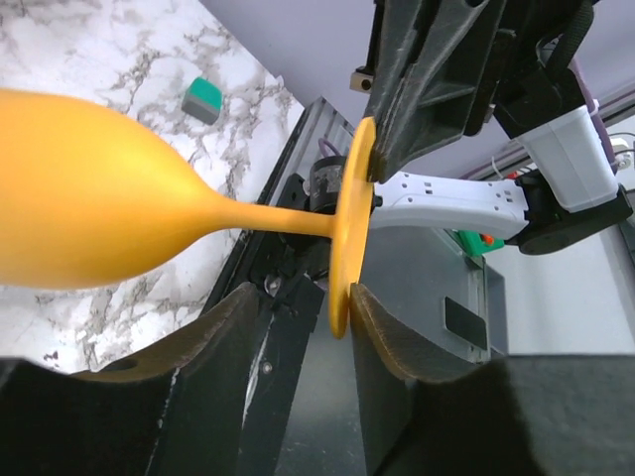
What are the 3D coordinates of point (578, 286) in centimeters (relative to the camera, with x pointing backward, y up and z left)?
(-226.5, -25.5, -151.9)

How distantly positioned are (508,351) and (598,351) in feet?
1.592

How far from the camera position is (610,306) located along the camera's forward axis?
2.079 metres

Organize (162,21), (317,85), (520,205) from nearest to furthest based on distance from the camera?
(520,205), (162,21), (317,85)

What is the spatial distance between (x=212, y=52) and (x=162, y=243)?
0.517m

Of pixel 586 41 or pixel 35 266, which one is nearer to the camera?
pixel 35 266

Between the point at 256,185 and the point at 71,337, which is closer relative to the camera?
the point at 71,337

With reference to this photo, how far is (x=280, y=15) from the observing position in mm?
610

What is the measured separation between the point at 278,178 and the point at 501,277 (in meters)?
2.537

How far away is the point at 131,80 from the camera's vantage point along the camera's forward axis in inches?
17.60

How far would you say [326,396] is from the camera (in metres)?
0.481

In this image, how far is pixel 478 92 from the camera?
0.191 m

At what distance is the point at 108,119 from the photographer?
0.457 feet

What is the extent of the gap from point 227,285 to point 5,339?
7.88 inches

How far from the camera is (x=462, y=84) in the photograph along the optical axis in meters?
0.183

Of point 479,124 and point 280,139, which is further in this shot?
point 280,139

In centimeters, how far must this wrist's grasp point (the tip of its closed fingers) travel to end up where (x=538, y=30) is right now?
23.9

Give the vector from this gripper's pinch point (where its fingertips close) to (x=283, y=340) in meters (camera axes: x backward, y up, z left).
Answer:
(-0.313, -0.097, 0.038)

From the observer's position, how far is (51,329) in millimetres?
310

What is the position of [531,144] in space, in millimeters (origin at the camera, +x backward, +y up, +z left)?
(-339, 87, -185)

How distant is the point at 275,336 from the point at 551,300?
2.400 m

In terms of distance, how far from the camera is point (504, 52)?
0.180m

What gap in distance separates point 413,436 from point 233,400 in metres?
0.060

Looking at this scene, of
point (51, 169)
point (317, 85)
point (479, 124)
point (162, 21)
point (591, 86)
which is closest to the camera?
point (51, 169)

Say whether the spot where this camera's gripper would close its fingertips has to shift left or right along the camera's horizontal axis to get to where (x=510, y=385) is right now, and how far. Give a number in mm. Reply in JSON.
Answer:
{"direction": "right", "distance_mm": 23}

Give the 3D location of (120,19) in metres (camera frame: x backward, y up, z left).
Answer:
(-0.469, 0.273, 0.244)

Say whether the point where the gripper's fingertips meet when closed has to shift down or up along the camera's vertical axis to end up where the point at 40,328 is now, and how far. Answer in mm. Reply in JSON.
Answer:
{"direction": "down", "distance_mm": 49}
